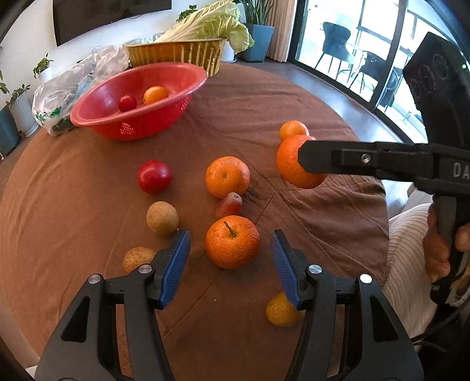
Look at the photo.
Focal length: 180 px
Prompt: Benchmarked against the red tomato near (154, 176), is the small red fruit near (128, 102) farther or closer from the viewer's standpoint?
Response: farther

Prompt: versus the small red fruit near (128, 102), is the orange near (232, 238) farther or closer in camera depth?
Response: closer

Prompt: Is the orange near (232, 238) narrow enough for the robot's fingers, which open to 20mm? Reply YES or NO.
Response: NO

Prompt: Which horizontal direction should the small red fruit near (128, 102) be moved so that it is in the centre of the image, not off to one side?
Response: right

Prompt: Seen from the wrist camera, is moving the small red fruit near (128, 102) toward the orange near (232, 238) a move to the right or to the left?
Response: right

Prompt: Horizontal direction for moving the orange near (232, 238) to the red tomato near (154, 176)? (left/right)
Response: left

